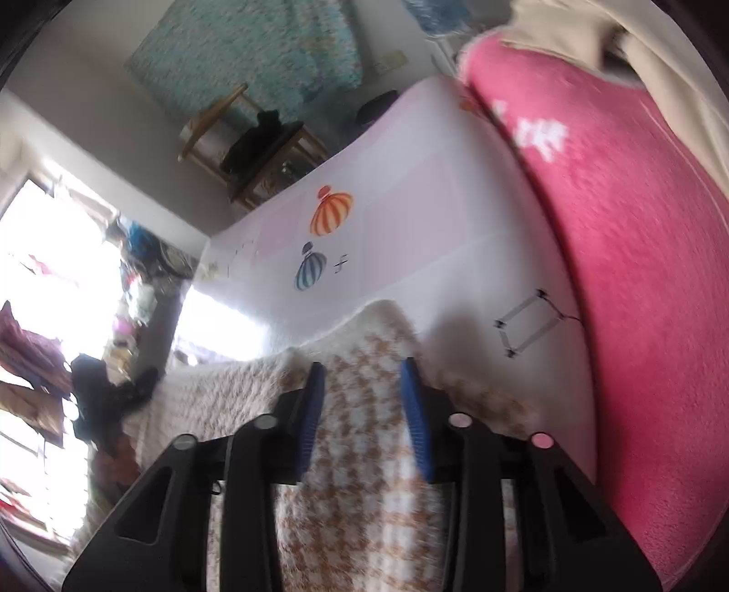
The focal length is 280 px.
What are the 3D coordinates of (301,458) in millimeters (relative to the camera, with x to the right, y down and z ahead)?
(-17, 44, 69)

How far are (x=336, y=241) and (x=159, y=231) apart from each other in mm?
1645

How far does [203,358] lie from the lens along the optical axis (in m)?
0.355

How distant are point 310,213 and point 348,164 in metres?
0.077

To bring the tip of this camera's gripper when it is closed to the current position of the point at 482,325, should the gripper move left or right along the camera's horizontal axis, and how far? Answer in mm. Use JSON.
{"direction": "right", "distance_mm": 58}

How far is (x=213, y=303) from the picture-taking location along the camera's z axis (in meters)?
0.405

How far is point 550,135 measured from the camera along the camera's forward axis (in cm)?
12.1

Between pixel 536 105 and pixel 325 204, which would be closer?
pixel 536 105

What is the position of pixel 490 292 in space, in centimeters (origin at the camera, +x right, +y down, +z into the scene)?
(6.6, -0.5, 13.1)

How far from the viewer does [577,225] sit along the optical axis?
10.7cm

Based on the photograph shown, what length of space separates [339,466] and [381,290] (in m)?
0.114

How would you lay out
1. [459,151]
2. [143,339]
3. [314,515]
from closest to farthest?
[314,515] < [459,151] < [143,339]

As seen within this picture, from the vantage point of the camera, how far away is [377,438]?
0.384 feet

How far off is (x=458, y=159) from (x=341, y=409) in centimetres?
18.5

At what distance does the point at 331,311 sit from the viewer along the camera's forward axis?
222 mm

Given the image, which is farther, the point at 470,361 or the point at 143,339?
the point at 143,339

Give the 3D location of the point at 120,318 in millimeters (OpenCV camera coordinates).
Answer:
(-1472, 104, 1242)

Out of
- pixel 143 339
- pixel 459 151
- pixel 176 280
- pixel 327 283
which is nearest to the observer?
pixel 459 151

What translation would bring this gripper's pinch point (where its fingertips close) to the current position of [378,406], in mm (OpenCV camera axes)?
(7, 13, -4)

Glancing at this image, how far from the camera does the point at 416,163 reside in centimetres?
20.9

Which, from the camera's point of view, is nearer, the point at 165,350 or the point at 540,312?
the point at 540,312

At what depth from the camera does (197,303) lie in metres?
0.456

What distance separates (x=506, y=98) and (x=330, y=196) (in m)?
0.219

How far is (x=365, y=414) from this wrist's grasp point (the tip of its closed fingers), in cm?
1.7

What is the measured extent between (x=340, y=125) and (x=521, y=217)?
1.536m

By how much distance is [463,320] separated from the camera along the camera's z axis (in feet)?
0.444

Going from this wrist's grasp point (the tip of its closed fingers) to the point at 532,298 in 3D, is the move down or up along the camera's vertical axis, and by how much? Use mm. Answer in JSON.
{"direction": "up", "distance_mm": 38}
